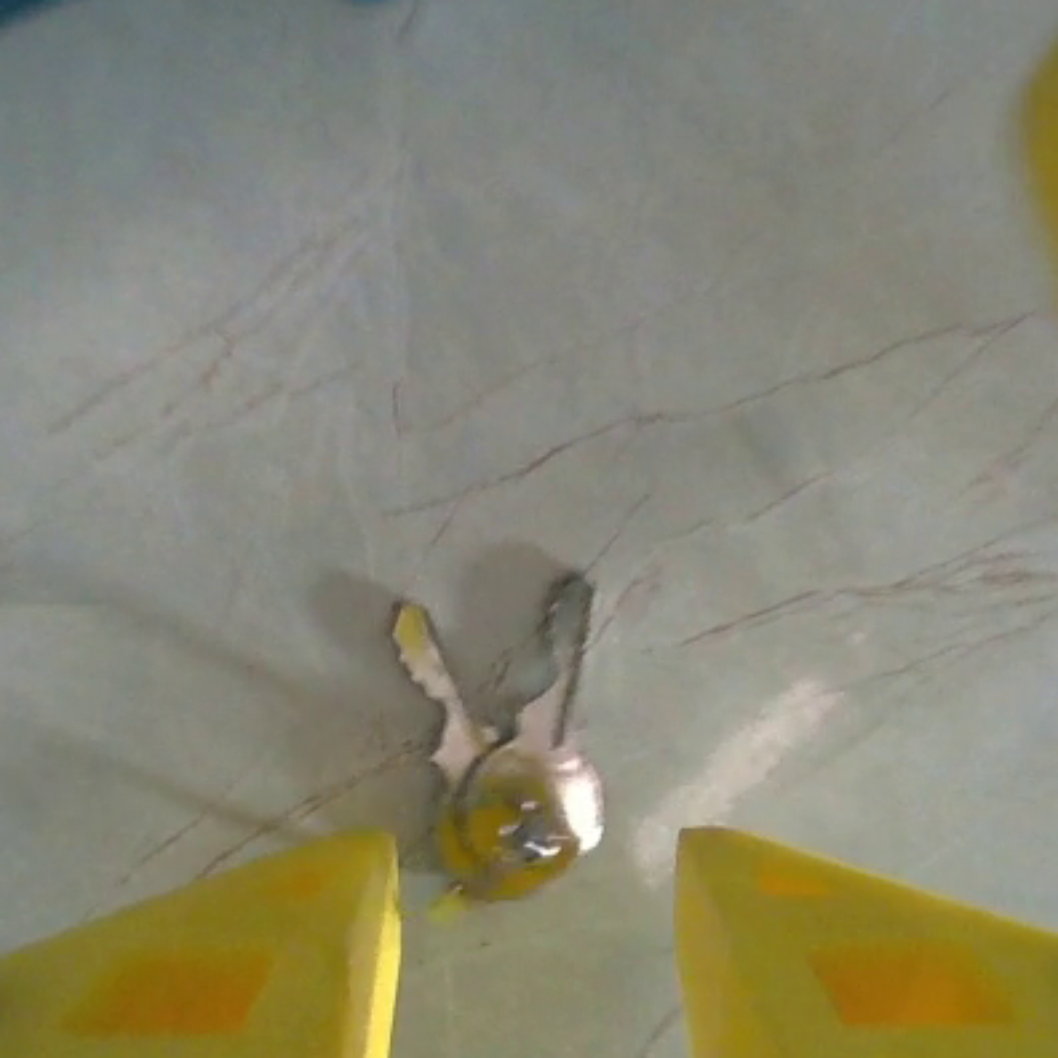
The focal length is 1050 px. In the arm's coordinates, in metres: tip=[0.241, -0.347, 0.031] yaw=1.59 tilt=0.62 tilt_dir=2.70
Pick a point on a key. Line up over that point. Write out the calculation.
Key: at (535, 810)
Where the gripper would land: (502, 852)
Error right in the picture ≈ 0.003 m
Error up in the picture ≈ 0.004 m
Picture right, in the arm's axes = (cos(yaw), sin(yaw)) = (cos(1.59), sin(1.59)) = (-0.019, 1.000)
Picture up, in the arm's axes = (-sin(yaw), cos(yaw)) = (-1.000, -0.019)
Move = error right × picture right + error up × picture up = 0.003 × (-0.019, 1.000) + 0.004 × (-1.000, -0.019) = (-0.004, 0.003) m
Target = tip + move = (0.241, -0.347) + (-0.004, 0.003) = (0.237, -0.344) m
Distance to move = √((-0.004)² + 0.003²) = 0.005 m
Lined up before the move (within 0.02 m)? 0.005 < 0.02, so yes
